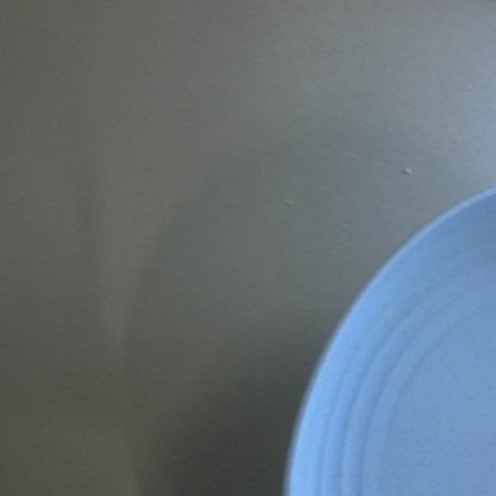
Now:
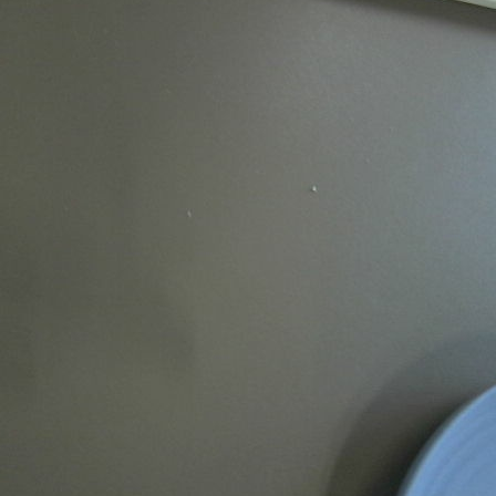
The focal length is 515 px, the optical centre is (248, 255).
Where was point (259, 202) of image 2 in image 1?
[356, 190]
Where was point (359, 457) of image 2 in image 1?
hidden
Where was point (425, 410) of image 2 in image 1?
out of view
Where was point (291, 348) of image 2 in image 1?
hidden
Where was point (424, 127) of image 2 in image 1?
out of view
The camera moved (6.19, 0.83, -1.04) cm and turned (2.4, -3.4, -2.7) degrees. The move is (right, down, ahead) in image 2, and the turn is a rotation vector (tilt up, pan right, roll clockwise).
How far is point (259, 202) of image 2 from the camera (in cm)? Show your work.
In image 1: (356, 190)
Lens distortion: small
With the camera's turn undone = (356, 190) rotated by (-2.4, 3.4, 2.7) degrees = (390, 217)
Parallax in x = 390 - 259 = 131 px
Pixels from centre = 390 - 248 = 142 px
Depth = (focal length * move right - pixels from centre * move ahead) / parallax = (515 * 6.19 - 142 * (-1.04)) / 131 = (3187.85 - (-147.68)) / 131 = 3335.53 / 131 = 25.5 cm
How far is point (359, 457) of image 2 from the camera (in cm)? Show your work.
In image 1: hidden, so can't triangulate
Depth ~ 25.2 cm
